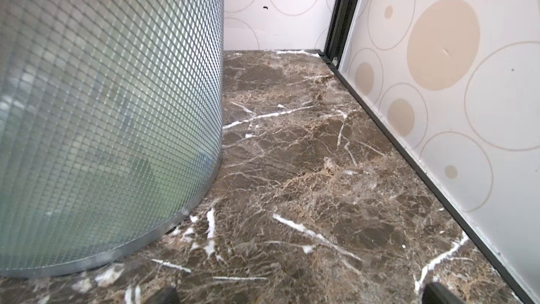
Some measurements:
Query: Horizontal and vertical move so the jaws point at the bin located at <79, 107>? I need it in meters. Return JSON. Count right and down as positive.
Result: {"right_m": -0.101, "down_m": -0.054}
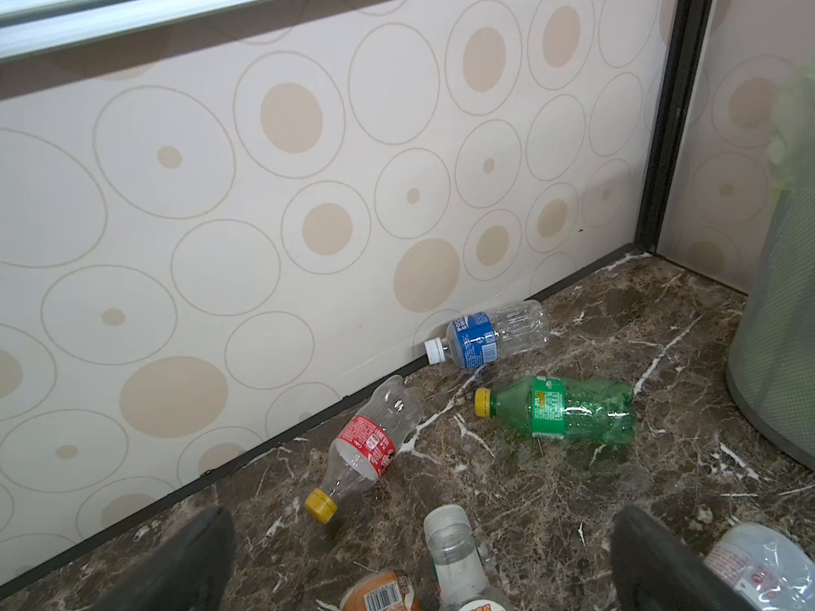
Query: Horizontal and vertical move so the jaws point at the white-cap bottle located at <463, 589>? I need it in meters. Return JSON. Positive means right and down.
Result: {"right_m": 0.033, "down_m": 0.222}
